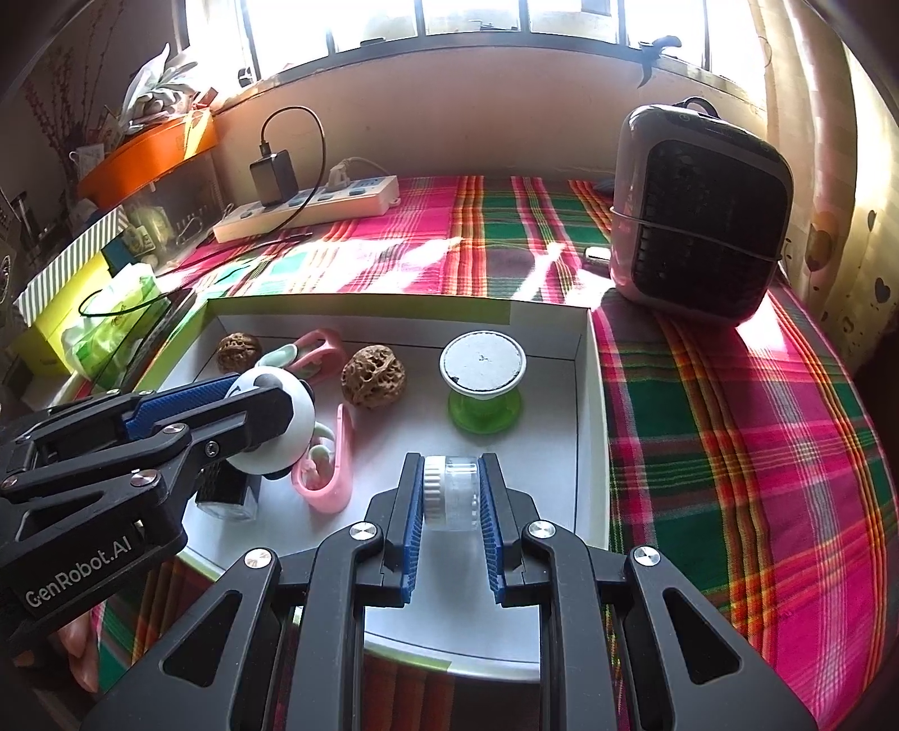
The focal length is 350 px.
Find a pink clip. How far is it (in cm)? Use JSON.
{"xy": [329, 356], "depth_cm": 16.8}
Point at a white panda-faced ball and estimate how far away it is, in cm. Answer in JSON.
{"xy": [279, 452], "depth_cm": 11.7}
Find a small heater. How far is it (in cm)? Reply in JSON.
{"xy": [703, 194], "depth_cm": 12.6}
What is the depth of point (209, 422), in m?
0.09
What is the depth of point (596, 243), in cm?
26.2
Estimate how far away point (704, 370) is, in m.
0.16
